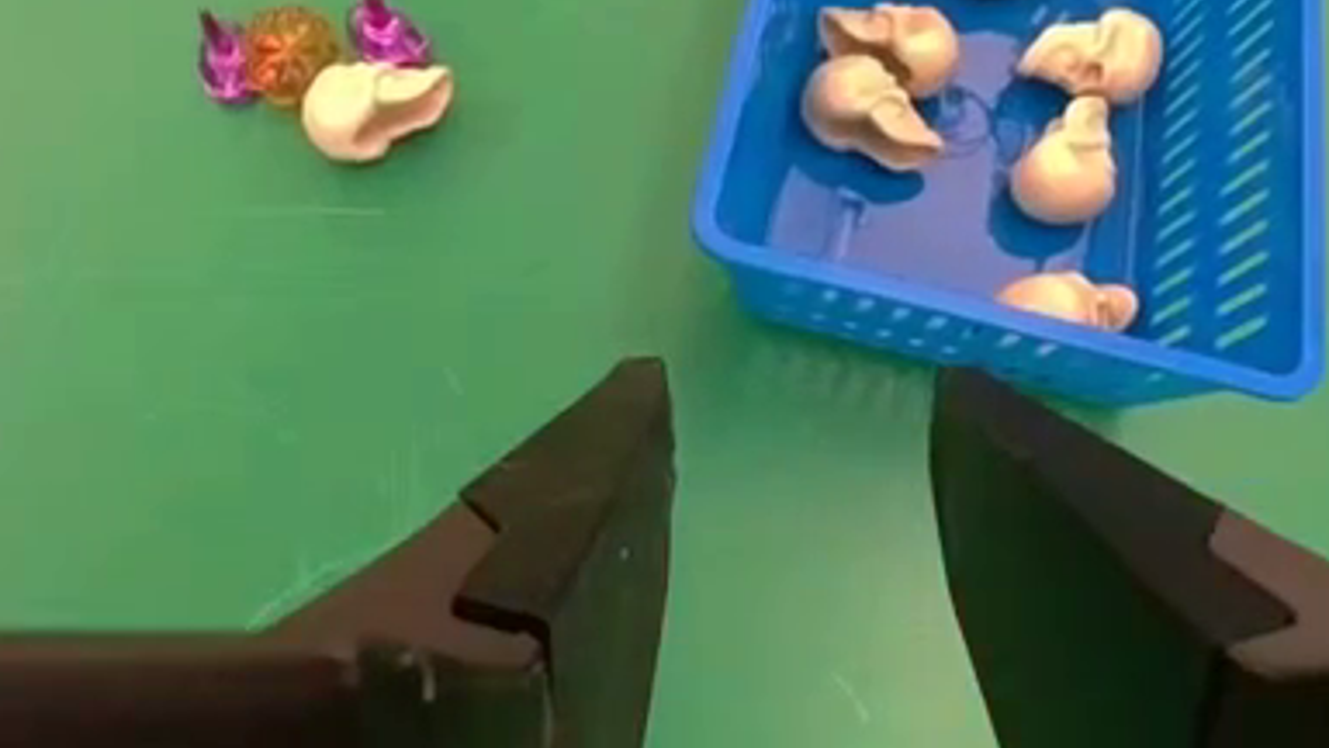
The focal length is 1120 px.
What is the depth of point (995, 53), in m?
0.281
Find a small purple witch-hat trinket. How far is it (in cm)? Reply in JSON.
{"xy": [385, 36], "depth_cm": 27.3}
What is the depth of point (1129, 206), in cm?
26.4
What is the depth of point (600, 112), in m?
0.276
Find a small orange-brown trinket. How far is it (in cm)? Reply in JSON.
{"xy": [292, 46], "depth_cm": 26.5}
